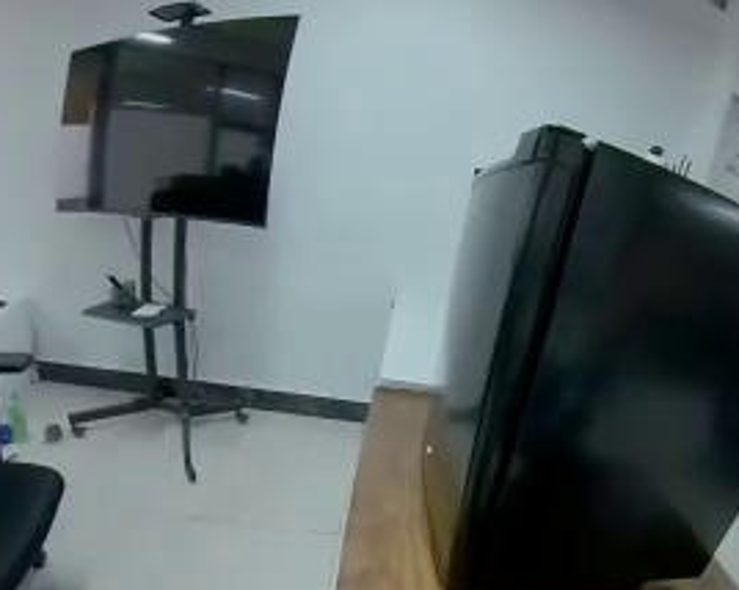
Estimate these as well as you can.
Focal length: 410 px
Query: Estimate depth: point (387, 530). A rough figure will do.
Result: ~20 in
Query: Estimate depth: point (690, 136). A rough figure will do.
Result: ~67 in
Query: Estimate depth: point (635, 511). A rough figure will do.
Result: ~13 in
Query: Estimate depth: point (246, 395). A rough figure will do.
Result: ~90 in
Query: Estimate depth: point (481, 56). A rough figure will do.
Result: ~73 in
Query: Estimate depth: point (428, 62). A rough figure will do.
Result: ~74 in
